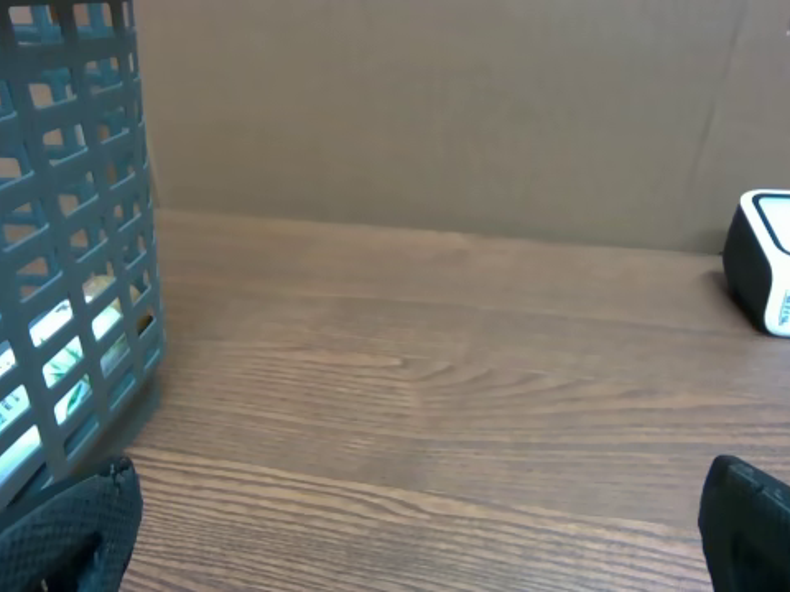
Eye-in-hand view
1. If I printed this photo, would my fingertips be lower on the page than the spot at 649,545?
no
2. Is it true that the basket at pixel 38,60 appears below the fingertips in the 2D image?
no
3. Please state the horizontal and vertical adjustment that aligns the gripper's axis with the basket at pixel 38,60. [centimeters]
left 14.4 cm, up 6.5 cm
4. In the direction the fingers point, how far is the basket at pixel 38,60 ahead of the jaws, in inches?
about 6.0 in
